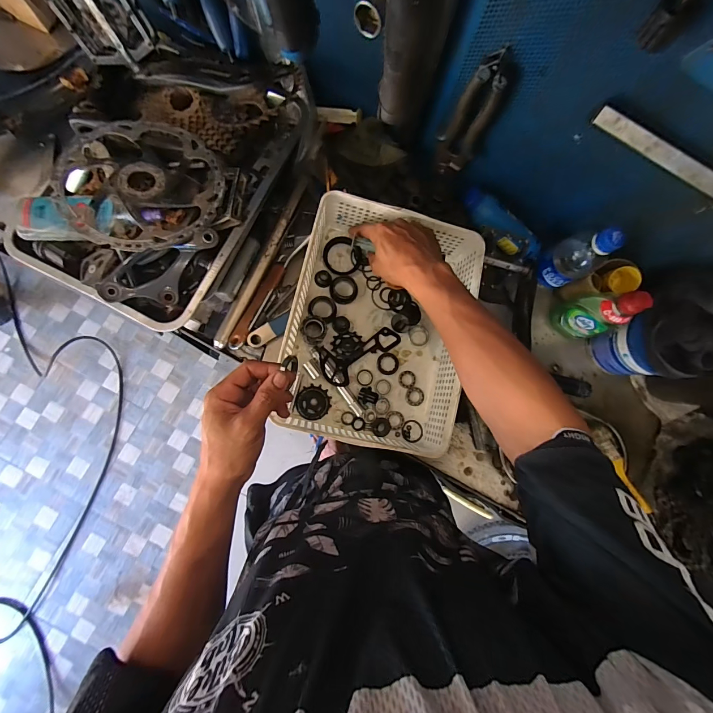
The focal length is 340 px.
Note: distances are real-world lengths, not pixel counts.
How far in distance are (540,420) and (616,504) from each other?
0.281 feet

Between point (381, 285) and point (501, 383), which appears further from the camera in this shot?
point (381, 285)

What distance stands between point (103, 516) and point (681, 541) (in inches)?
64.79

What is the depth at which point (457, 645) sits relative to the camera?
0.195 metres

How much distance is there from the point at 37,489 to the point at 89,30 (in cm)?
145.9

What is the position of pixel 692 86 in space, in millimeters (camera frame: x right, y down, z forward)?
(297, -239, 304)

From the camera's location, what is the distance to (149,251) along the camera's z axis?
42.6 centimetres

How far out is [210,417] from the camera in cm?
33.4

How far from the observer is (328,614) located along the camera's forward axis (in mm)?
241

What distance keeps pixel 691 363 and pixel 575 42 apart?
0.432 meters

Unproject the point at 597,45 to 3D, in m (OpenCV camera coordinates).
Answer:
(0.230, -0.297, 0.328)

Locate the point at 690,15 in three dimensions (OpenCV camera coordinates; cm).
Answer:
(25.7, -26.2, 26.4)

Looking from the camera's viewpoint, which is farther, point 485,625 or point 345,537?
point 345,537

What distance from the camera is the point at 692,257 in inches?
17.95

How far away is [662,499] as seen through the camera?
1.870 feet

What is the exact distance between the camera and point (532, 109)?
15.68 inches

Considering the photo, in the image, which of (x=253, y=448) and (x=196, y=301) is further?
(x=196, y=301)

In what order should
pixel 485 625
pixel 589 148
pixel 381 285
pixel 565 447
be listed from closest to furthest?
pixel 485 625 < pixel 565 447 < pixel 589 148 < pixel 381 285

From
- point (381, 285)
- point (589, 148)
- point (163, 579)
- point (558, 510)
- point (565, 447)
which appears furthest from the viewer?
point (381, 285)

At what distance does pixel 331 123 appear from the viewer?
0.550m

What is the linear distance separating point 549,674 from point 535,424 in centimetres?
18.7

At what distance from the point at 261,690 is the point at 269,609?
58 millimetres

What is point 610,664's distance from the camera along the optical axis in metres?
0.180
